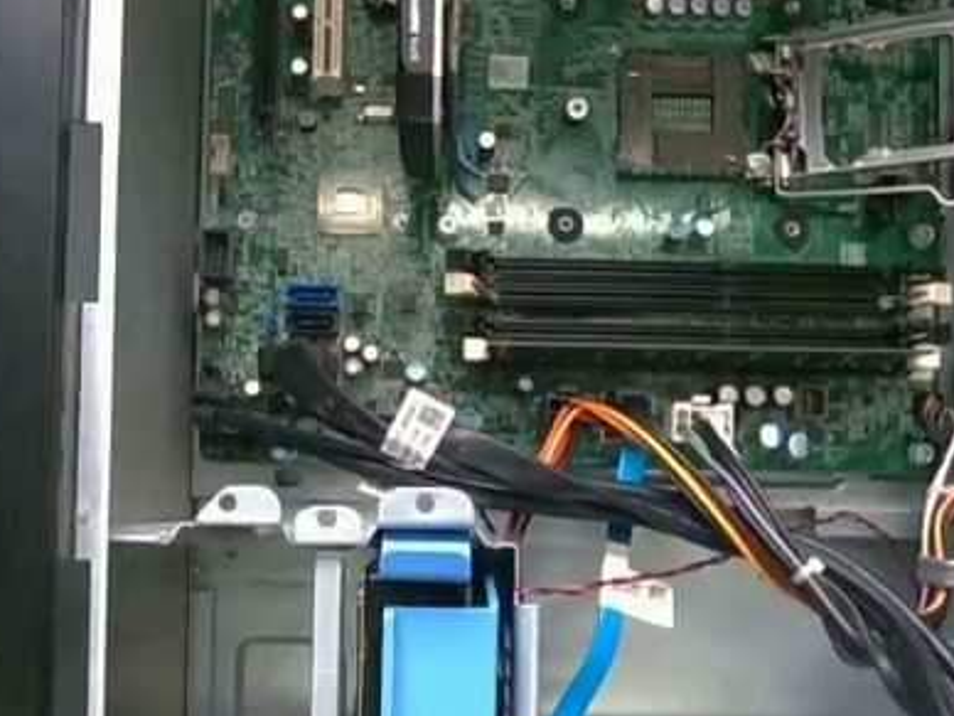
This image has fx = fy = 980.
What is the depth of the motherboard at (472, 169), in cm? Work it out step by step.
Real size ≈ 22.8 cm
Edge pixels: (203, 163), (909, 179)
Size in the image = √((909 − 203)² + (179 − 163)²) = 706 px
Depth = focal length × real size / size in the image = 980 × 22.8 / 706 = 31.6 cm
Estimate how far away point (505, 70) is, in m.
0.323
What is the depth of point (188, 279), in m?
0.309
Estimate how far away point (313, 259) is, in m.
0.321
